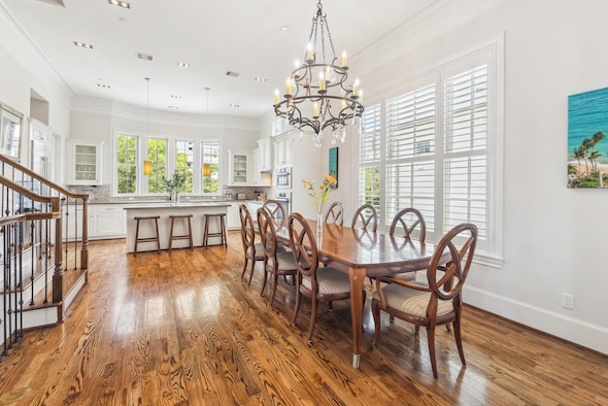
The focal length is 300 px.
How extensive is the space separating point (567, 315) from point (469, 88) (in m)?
2.40

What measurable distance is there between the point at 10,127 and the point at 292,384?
5071 millimetres

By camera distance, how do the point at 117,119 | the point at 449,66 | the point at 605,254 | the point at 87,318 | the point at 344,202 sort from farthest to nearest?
the point at 117,119 → the point at 344,202 → the point at 449,66 → the point at 87,318 → the point at 605,254

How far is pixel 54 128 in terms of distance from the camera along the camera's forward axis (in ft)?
19.8

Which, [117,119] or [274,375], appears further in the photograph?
[117,119]

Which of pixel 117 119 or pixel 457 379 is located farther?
pixel 117 119

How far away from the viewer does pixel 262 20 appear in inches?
156

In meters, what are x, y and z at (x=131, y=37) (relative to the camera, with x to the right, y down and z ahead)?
(-2.51, -2.40, 4.41)

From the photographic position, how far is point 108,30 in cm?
421

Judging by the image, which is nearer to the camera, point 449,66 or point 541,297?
point 541,297

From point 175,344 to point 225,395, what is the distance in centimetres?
82

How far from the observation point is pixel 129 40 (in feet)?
14.8

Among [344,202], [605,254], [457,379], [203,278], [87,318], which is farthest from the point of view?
[344,202]

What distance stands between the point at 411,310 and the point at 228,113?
803 cm

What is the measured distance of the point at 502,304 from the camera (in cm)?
303

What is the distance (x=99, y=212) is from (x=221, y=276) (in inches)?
180

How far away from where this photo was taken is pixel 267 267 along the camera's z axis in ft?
11.4

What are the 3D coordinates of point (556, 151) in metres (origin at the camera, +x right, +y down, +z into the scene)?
(2.20, -0.44, 2.65)

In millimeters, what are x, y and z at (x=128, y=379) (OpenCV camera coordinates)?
(-1166, 1174, 1965)

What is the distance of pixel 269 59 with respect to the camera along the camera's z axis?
5.15 meters

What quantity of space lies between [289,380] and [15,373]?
186 cm

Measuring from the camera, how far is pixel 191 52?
488cm

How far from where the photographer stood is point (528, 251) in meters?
2.85
